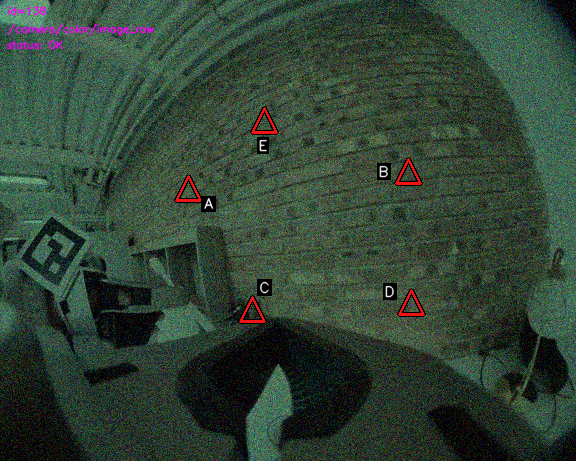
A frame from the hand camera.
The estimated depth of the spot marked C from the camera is 60.8 cm.
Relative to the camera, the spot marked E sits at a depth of 59.8 cm.
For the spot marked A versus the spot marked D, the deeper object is the spot marked A.
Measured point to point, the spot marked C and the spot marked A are 71.6 cm apart.
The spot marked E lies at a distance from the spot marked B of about 56.5 cm.
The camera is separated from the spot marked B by 41.0 cm.
